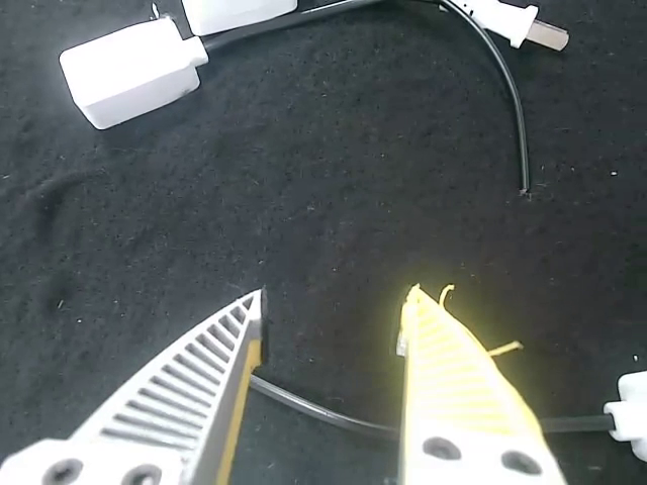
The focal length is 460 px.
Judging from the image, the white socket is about 6 cm long.
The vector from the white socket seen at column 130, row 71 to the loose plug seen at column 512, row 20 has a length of 15 cm.
